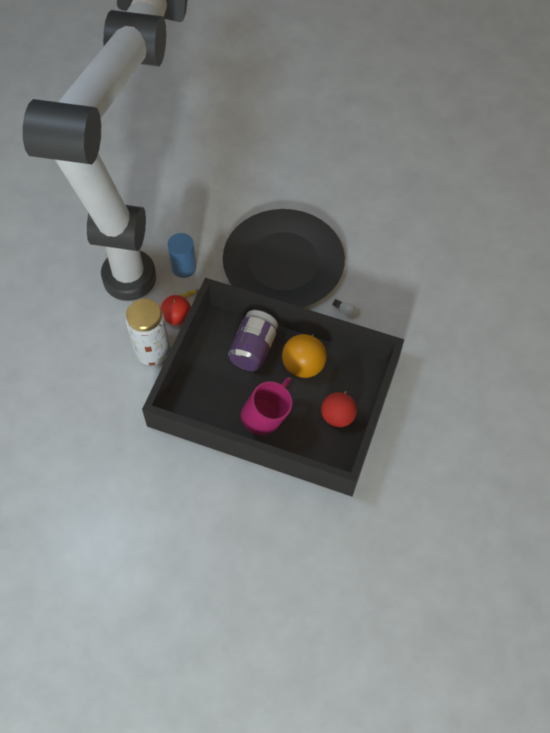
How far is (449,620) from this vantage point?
4.885 feet

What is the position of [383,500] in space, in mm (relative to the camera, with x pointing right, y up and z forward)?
(193, -238, 1588)

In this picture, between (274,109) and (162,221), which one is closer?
(162,221)

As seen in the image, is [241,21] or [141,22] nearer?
[141,22]

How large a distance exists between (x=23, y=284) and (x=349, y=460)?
0.747 metres

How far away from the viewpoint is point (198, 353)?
1723 millimetres

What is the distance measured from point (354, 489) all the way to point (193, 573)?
318 millimetres

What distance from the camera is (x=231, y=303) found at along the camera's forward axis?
1.744 meters

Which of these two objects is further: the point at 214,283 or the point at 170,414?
the point at 214,283

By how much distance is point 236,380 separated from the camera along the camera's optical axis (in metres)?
1.696

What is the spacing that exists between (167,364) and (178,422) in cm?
11.7

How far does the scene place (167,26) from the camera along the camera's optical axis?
7.057 feet

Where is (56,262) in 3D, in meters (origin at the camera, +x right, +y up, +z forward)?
(-0.448, 0.213, 1.825)

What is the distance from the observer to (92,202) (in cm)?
146.6

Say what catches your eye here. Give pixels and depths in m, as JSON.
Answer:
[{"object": "cylinder", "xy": [182, 255], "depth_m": 1.739}, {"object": "mug", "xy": [268, 405], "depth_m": 1.630}]

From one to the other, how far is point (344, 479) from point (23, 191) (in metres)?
0.949

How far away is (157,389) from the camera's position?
1.605 meters

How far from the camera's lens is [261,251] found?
6.023 ft
